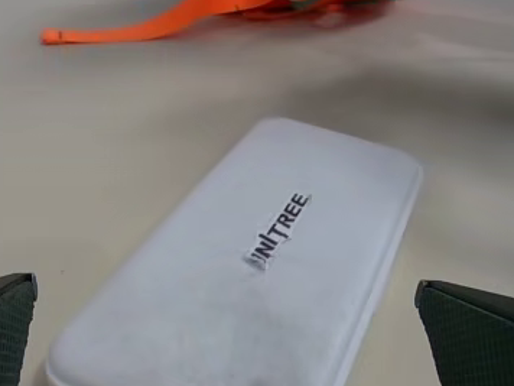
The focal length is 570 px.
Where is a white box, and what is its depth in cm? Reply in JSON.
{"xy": [202, 367], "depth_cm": 14.7}
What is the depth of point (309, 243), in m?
0.193
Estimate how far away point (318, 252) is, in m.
0.190
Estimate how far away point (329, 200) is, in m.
0.214
